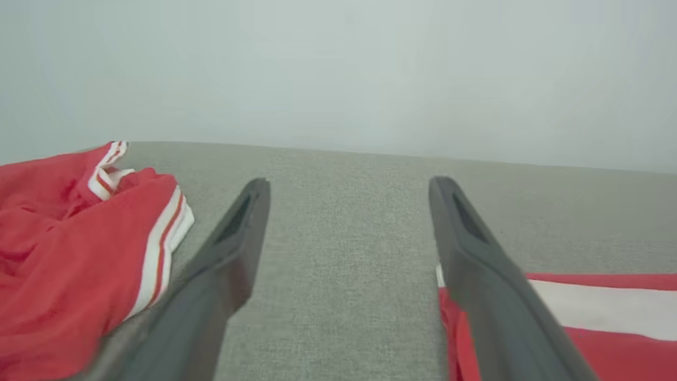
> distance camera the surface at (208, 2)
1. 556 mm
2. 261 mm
1
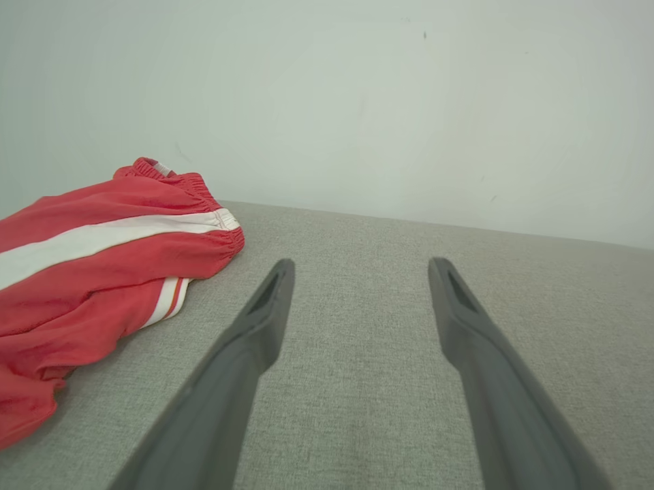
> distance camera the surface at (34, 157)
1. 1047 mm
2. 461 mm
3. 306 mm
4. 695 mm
4
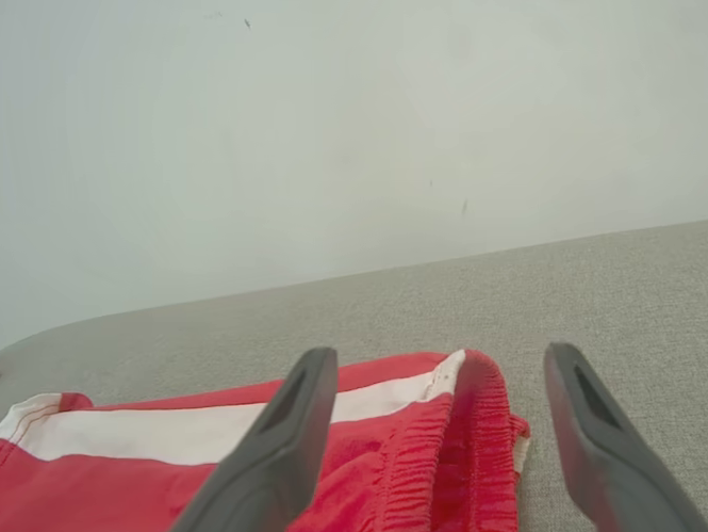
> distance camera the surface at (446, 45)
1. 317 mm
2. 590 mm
2
